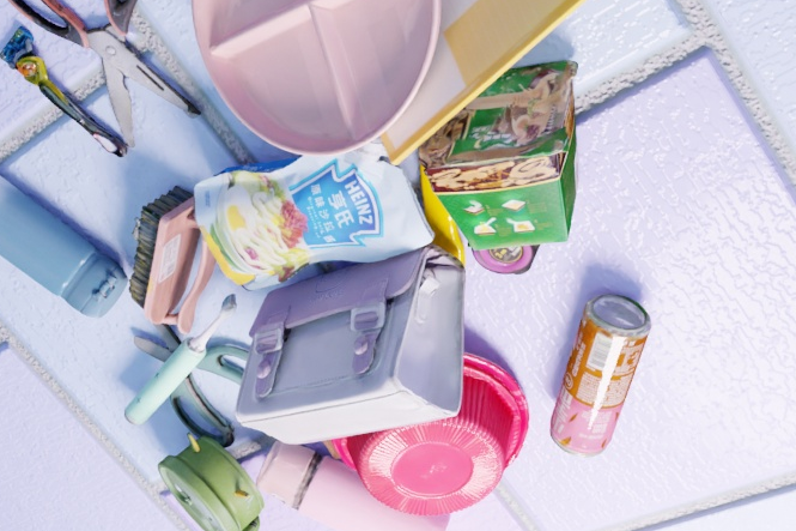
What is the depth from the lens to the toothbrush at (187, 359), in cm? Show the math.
Edge pixels: (236, 303), (128, 421)
Physical span across the line of sight ≈ 16.1 cm
Span in the image = √((236 − 128)² + (421 − 303)²) = 160 px
Focal length ≈ 1100 px
Distance = focal length × physical span ÷ span in the image = 1100 × 16.1 ÷ 160 = 110.7 cm
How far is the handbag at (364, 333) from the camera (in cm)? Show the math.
Edge pixels: (250, 346), (463, 345)
Physical span across the line of sight ≈ 18.5 cm
Span in the image = √((463 − 250)² + (346 − 345)²) = 213 px
Distance = focal length × physical span ÷ span in the image = 1100 × 18.5 ÷ 213 = 95.5 cm
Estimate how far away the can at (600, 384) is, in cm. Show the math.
Edge pixels: (624, 295), (575, 453)
Physical span across the line of sight ≈ 14.4 cm
Span in the image = √((624 − 575)² + (453 − 295)²) = 165 px
Distance = focal length × physical span ÷ span in the image = 1100 × 14.4 ÷ 165 = 96.0 cm
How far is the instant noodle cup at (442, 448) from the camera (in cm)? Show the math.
Edge pixels: (369, 493), (523, 393)
Physical span across the line of sight ≈ 17.1 cm
Span in the image = √((523 − 369)² + (493 − 393)²) = 184 px
Distance = focal length × physical span ÷ span in the image = 1100 × 17.1 ÷ 184 = 102.2 cm
